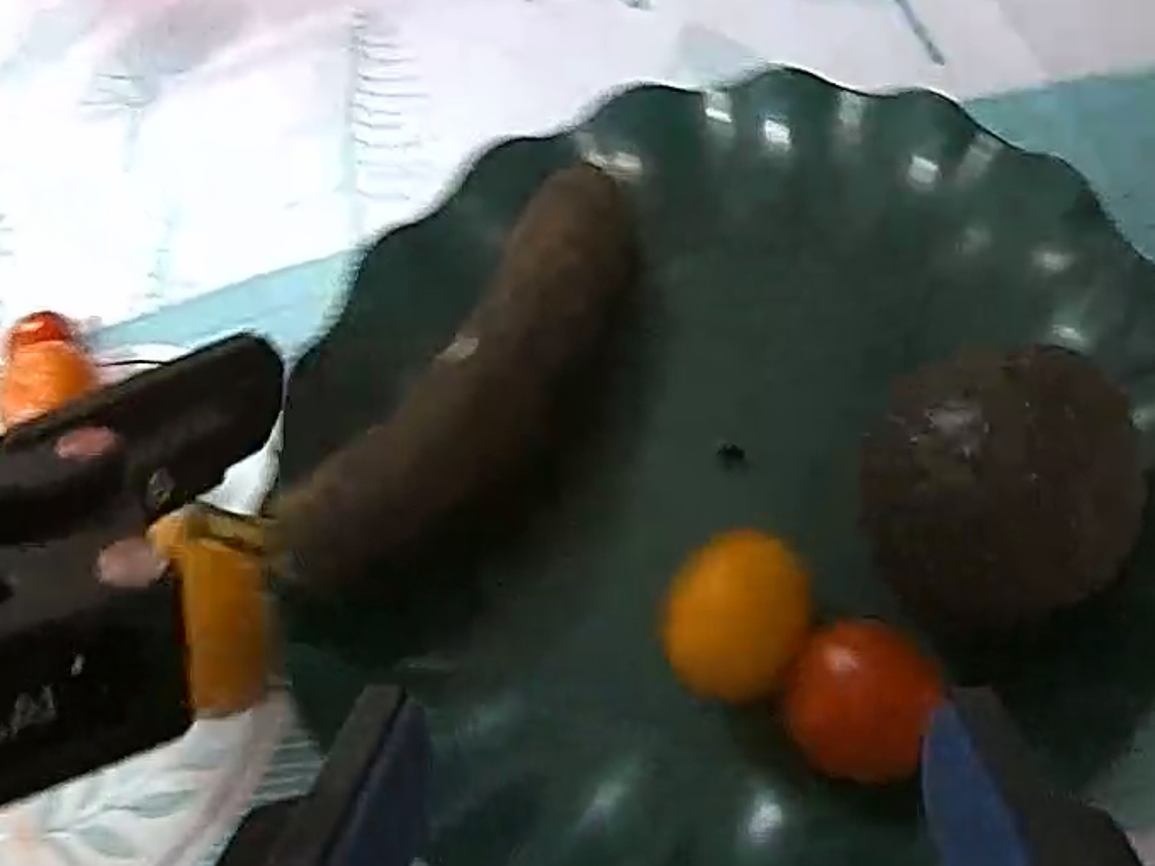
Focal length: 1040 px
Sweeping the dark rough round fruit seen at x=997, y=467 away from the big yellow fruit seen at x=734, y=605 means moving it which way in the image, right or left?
right
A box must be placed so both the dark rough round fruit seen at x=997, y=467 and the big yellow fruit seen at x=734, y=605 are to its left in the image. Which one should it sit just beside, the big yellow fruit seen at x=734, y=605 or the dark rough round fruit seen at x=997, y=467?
the dark rough round fruit
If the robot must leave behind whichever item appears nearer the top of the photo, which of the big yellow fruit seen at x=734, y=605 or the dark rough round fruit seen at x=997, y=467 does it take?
the big yellow fruit
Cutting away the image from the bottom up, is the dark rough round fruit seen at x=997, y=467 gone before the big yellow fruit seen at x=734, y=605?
no
